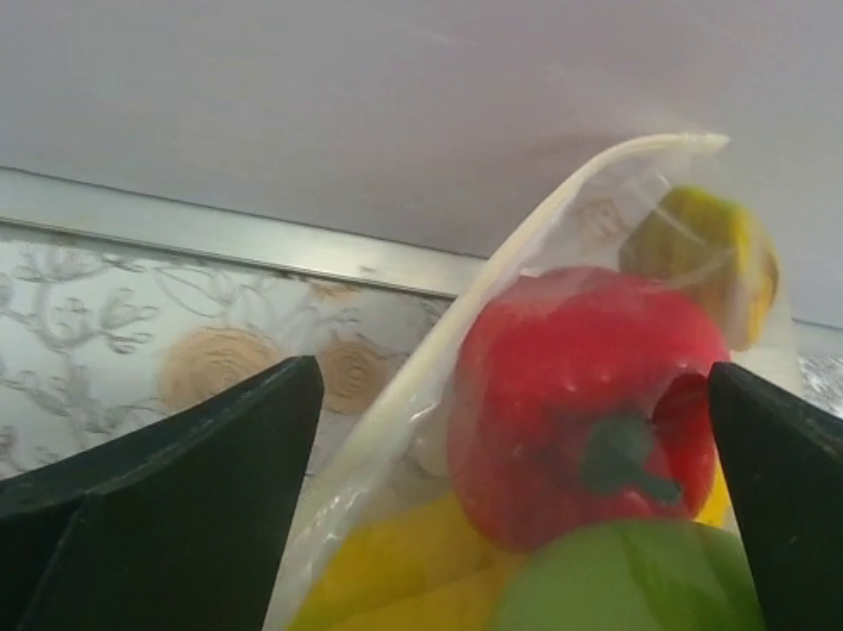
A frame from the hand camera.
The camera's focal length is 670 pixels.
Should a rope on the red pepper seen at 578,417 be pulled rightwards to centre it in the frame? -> no
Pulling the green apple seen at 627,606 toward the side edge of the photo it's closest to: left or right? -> right
